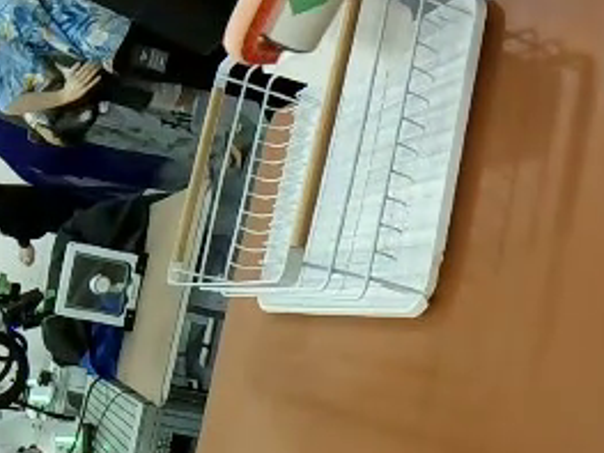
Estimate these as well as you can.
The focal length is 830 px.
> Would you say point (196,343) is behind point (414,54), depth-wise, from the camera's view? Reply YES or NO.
YES
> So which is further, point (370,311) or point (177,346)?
point (177,346)
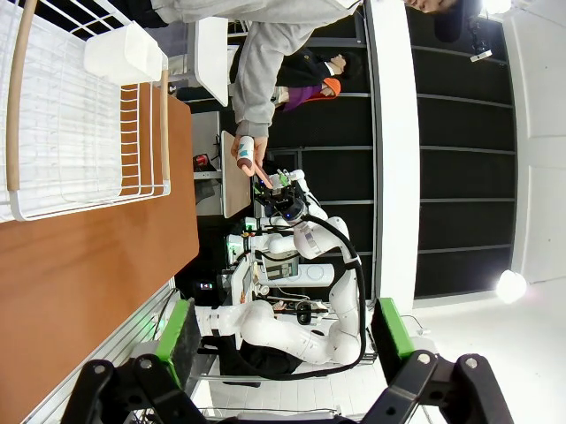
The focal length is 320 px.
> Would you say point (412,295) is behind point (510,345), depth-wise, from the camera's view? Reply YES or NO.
YES
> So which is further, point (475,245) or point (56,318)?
point (475,245)
